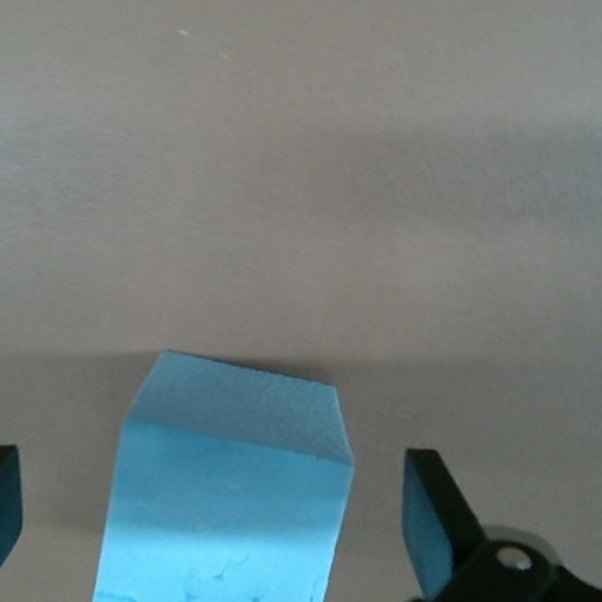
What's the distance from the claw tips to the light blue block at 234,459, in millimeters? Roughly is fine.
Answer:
10 mm from the fingertips.
